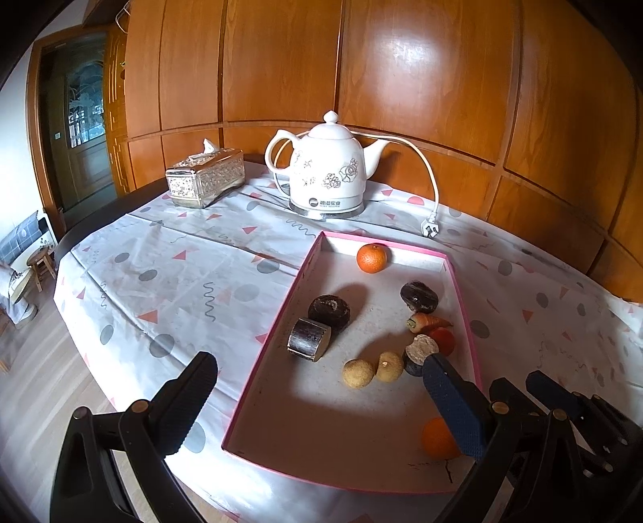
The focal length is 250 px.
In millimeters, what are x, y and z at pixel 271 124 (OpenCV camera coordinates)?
(-127, -415, 556)

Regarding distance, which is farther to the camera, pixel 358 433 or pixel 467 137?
pixel 467 137

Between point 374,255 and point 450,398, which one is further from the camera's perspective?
point 374,255

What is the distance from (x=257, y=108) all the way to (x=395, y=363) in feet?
2.220

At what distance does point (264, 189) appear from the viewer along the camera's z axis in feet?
1.777

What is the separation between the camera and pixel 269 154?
0.430 m

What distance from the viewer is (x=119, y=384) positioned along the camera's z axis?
171mm

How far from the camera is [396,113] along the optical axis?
422mm

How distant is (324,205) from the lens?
429 mm

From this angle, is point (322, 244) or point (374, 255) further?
point (322, 244)

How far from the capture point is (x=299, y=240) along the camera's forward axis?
0.369 m

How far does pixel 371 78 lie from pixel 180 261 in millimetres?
520

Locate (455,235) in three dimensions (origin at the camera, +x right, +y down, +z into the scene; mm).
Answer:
(273, -90, 437)

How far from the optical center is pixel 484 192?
0.435 m

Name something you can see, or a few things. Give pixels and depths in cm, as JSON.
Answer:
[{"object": "fruits", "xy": [372, 258], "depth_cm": 30.3}]

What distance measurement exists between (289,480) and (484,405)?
14.6cm

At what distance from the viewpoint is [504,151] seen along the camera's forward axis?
1.172 feet

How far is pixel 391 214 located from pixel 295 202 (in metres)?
0.193
